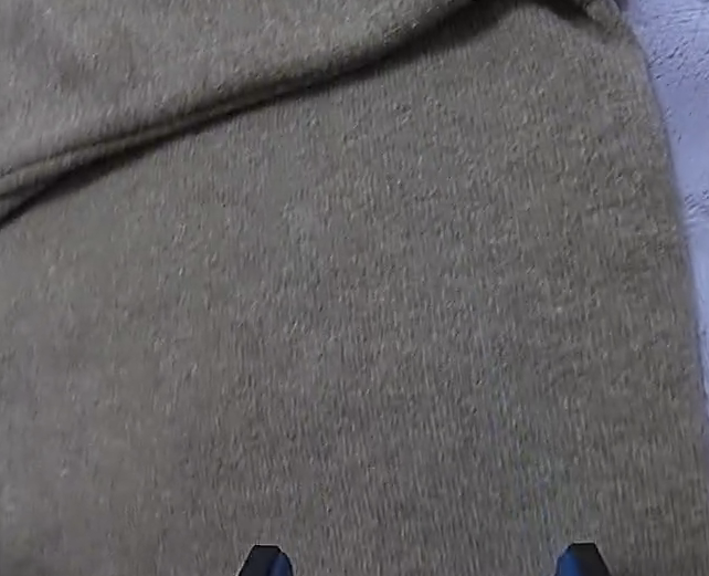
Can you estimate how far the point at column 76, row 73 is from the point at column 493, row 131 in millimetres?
154 millimetres
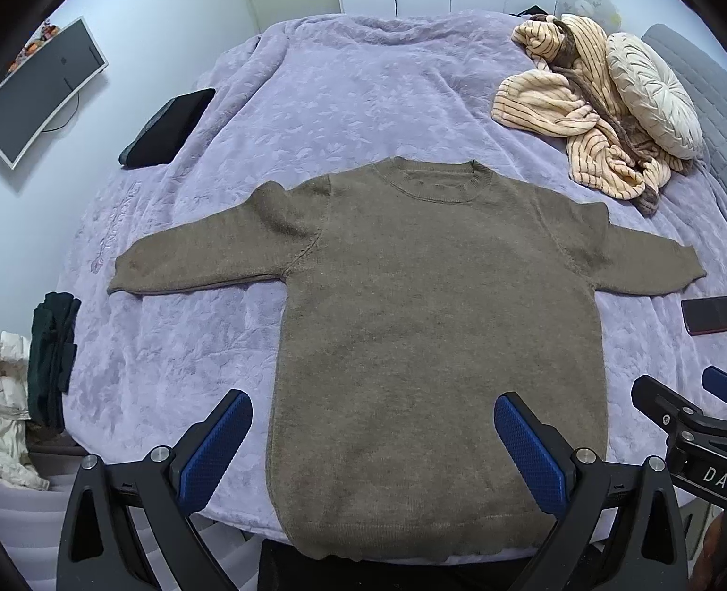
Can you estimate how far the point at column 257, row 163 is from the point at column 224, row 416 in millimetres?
493 millimetres
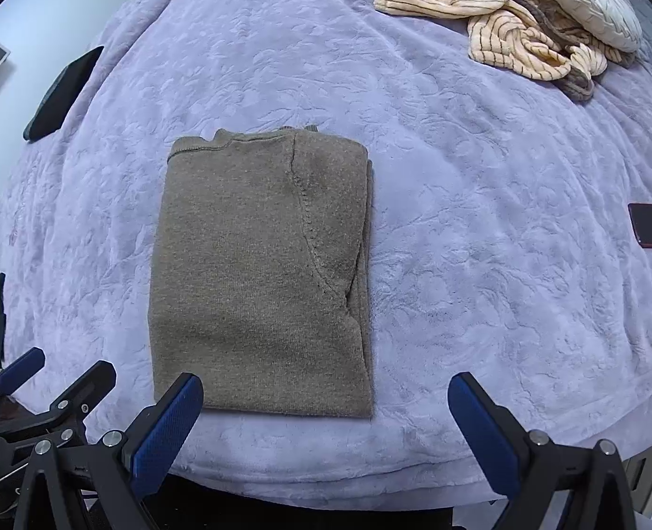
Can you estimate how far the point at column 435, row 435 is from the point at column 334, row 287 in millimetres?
158 millimetres
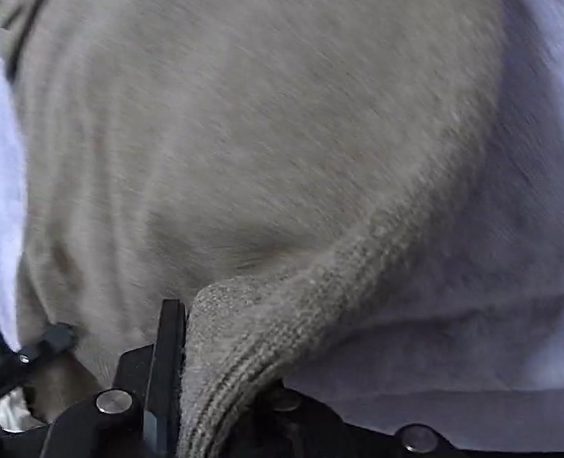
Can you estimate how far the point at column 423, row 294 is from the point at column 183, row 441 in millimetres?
80 millimetres
